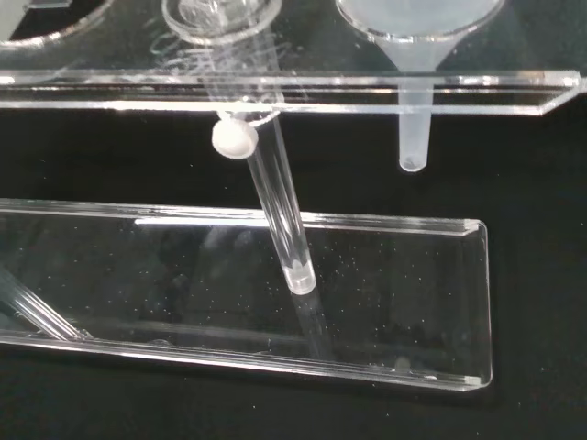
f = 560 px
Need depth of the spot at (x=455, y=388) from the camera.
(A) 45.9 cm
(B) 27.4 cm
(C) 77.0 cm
B
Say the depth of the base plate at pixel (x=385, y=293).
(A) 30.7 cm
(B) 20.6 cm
A
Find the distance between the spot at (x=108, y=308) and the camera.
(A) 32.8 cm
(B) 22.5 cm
A
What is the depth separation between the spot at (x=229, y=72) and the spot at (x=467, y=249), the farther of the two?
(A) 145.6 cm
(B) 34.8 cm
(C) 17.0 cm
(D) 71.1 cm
C
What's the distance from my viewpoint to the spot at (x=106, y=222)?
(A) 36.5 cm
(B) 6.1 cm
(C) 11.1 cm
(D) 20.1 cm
A
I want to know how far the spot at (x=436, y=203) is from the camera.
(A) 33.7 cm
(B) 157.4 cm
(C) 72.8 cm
A
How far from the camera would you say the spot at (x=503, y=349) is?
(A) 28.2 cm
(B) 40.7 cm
A
